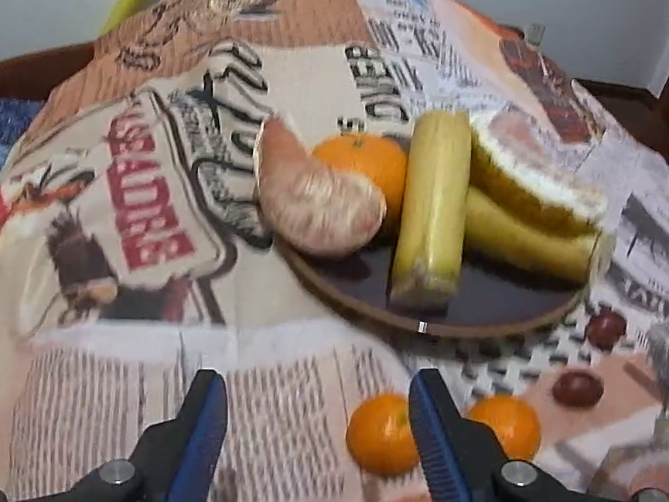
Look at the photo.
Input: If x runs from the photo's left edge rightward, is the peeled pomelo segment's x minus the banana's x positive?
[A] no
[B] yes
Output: A
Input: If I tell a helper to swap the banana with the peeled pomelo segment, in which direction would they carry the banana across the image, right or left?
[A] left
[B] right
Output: A
